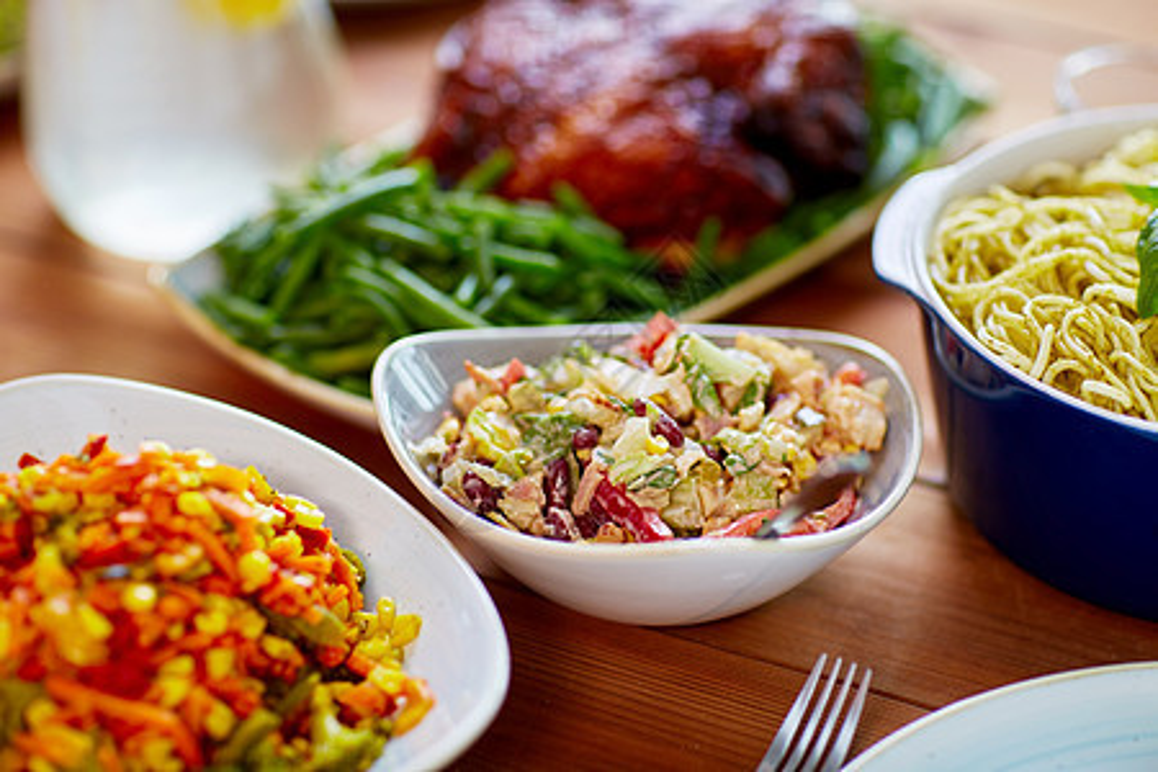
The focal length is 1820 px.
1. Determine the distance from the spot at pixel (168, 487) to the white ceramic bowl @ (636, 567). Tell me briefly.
It's about 5.3 inches.
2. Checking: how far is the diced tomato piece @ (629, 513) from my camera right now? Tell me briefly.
About 21.3 inches.
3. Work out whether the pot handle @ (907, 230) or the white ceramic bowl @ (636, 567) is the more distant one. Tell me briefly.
The pot handle is further away.
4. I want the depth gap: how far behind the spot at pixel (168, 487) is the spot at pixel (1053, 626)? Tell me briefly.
Looks like 3.3 inches.
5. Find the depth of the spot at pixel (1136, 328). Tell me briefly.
Somewhere near 22.4 inches.
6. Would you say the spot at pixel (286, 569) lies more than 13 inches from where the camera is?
yes
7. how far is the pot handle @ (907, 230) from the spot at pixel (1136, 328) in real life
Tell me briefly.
Looks like 3.3 inches.
